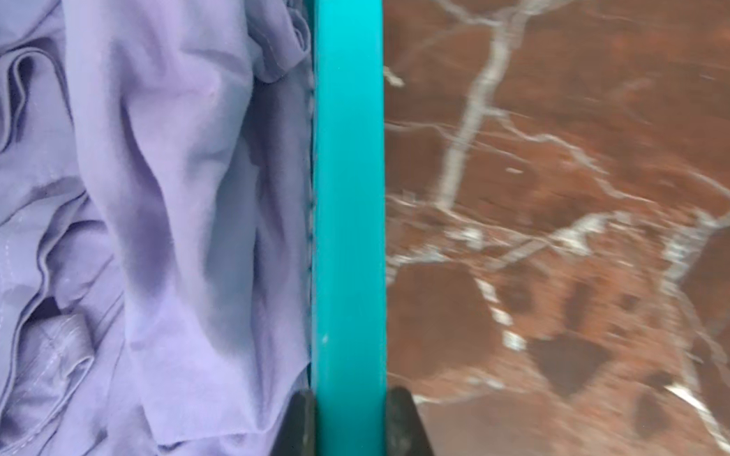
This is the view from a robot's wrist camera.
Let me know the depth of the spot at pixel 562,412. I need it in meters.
0.193 meters
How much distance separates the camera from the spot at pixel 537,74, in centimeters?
19.1 centimeters
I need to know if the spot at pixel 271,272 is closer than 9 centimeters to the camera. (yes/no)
no
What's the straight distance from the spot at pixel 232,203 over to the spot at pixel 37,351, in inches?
4.8 inches
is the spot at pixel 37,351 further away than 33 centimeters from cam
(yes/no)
no
